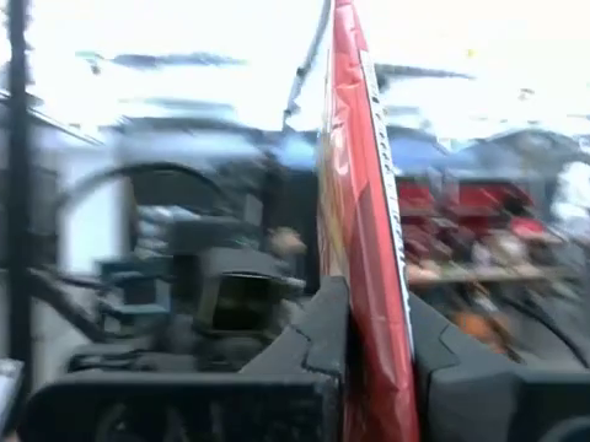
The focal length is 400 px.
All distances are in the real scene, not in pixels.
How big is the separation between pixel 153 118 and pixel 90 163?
2.587 ft

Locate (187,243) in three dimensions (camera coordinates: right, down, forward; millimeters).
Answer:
(-80, 17, 303)

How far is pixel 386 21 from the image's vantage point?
3784 mm

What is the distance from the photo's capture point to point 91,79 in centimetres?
390.5

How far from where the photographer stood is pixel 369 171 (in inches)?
3.44

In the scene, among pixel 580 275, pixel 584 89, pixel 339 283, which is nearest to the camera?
pixel 339 283

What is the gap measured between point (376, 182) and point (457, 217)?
4.08m

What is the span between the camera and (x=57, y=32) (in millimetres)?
3749

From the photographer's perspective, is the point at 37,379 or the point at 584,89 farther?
the point at 584,89

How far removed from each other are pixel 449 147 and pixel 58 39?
3.91 m

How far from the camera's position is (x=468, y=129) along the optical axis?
3.98 metres

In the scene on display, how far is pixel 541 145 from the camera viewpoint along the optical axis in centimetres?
388.1

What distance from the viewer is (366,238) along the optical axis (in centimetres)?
8.2

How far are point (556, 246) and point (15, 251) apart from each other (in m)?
3.91

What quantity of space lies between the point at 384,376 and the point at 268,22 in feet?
13.11

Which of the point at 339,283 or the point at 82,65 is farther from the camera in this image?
the point at 82,65

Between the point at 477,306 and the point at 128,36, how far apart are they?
153.36 inches

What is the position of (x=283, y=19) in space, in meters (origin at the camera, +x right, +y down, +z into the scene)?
(-0.100, -1.822, 3.594)

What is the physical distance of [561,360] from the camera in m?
3.01

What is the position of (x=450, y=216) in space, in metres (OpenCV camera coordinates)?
(1.536, -0.042, 3.858)

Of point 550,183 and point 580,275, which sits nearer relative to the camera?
point 580,275

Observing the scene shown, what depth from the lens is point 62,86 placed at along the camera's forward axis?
12.924ft

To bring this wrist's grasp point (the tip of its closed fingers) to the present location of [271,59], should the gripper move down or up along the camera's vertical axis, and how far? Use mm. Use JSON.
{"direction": "up", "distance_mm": 1524}

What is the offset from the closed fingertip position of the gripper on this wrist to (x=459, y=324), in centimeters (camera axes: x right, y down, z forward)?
(128.2, 80.1, 296.6)

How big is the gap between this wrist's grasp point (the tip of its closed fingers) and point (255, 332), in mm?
169

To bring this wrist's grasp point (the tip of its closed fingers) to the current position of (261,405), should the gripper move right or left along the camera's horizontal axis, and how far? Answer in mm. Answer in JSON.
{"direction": "left", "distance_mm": 18}

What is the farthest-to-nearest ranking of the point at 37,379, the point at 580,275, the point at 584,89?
1. the point at 584,89
2. the point at 580,275
3. the point at 37,379
